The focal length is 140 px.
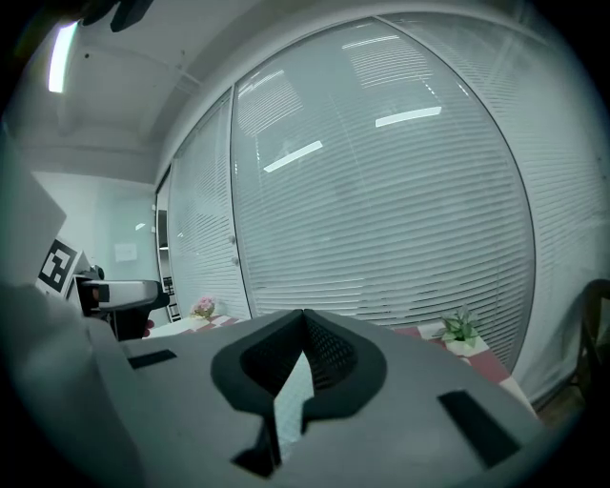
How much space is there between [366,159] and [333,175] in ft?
0.37

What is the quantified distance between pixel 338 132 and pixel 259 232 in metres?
0.46

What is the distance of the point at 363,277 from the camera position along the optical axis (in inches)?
15.38

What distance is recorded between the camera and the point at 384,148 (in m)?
0.35

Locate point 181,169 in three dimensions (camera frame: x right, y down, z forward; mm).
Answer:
(-1134, -663, 989)

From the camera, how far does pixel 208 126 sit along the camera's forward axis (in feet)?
2.67

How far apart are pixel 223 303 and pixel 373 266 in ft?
2.43

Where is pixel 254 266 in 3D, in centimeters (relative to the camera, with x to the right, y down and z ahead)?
(-21.4, 10.2, 57.2)

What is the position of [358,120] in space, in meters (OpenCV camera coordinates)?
(0.171, -0.392, 0.369)

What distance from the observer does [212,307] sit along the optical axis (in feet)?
2.01

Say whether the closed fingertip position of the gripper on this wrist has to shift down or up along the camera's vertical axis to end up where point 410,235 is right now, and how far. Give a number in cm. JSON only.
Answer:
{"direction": "up", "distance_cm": 6.8}

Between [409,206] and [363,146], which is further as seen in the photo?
[363,146]

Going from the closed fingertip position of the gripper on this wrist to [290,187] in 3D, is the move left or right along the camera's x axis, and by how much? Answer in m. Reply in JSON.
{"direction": "left", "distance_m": 0.048}

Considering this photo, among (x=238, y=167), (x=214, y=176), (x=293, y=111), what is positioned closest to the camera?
(x=293, y=111)

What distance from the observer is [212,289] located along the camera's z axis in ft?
2.36

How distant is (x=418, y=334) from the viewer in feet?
0.85

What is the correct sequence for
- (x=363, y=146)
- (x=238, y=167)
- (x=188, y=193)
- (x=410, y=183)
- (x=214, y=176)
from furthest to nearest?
1. (x=188, y=193)
2. (x=214, y=176)
3. (x=238, y=167)
4. (x=363, y=146)
5. (x=410, y=183)

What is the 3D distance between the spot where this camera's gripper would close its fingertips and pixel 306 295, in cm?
38.6

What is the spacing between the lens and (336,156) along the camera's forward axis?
411mm

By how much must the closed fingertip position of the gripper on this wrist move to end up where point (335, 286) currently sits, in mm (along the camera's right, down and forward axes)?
(99, 84, 320)

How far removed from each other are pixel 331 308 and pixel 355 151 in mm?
497

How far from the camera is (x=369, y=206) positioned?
37.8 centimetres

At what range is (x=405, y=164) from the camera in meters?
0.32

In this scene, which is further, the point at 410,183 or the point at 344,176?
the point at 344,176

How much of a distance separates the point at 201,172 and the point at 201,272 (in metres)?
0.65

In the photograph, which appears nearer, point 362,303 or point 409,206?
point 409,206

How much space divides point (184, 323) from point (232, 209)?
24.43 inches
